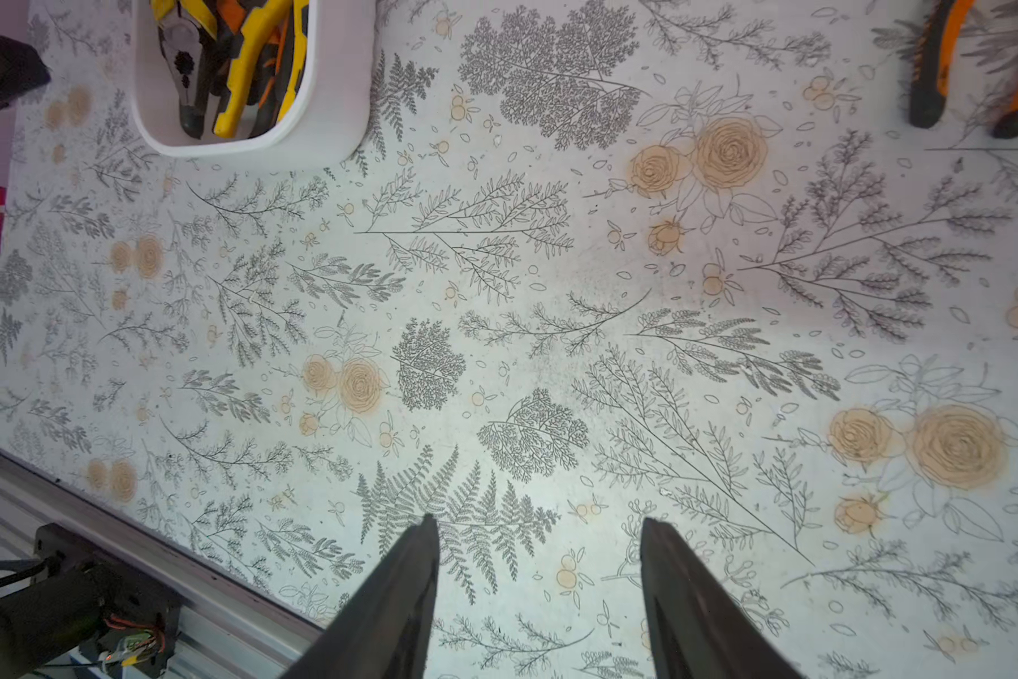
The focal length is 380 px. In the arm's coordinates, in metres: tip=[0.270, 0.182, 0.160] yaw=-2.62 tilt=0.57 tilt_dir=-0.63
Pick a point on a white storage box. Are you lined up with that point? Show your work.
White storage box: at (318, 133)
Spot straight below the gripper: (597, 431)
Offset right in the picture ≈ -0.184 m
Offset up in the picture ≈ 0.185 m
Picture right, in the arm's axes = (cos(yaw), sin(yaw)) = (cos(-2.62), sin(-2.62)) = (-0.867, -0.498)
Picture up, in the arm's axes = (-sin(yaw), cos(yaw)) = (0.498, -0.867)
Move = offset right × picture right + offset up × picture up = -0.184 × (-0.867, -0.498) + 0.185 × (0.498, -0.867) = (0.252, -0.069) m
Goal = tip + move = (0.270, 0.182) + (0.252, -0.069) = (0.522, 0.113) m
Distance to move = √(0.252² + (-0.069)²) = 0.261 m
Lined up (within 0.02 m)? 0.261 ≥ 0.02, so no
